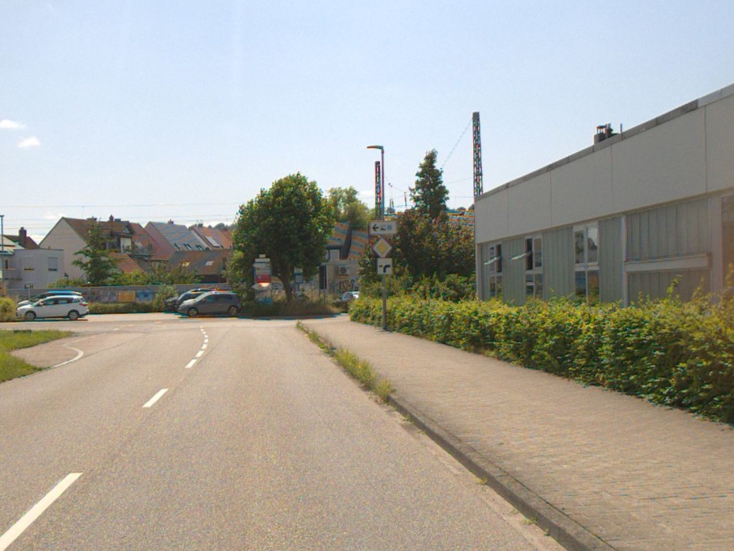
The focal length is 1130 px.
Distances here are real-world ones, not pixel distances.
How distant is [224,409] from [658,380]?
5685 millimetres

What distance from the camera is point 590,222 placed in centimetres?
2625

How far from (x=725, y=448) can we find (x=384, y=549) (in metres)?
4.16

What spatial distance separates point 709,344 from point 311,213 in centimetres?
6347

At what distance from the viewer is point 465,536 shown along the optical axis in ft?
24.0

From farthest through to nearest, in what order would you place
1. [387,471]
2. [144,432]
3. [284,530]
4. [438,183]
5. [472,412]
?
[438,183], [472,412], [144,432], [387,471], [284,530]

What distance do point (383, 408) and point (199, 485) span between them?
675cm

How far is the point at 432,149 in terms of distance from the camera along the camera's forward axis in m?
62.2

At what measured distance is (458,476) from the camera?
9807 mm

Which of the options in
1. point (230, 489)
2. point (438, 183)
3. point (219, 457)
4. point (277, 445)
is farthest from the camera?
point (438, 183)

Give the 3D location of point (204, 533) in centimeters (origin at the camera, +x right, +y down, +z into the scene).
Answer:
(-106, 160, 723)

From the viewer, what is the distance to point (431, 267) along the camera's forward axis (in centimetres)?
5602

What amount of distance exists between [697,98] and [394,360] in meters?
8.04

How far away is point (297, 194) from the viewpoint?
75334 millimetres

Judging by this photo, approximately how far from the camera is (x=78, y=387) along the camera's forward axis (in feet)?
65.1

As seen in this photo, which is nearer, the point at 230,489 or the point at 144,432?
the point at 230,489

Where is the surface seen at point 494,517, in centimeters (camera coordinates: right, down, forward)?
(90, 163, 800)

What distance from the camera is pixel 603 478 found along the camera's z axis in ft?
28.6

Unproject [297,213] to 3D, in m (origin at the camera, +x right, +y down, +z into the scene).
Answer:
(-4.60, -3.93, 74.60)

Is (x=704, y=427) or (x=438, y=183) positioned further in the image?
(x=438, y=183)

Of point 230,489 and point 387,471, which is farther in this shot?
point 387,471

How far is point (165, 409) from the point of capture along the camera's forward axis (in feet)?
49.9

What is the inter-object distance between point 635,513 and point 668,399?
20.6 feet
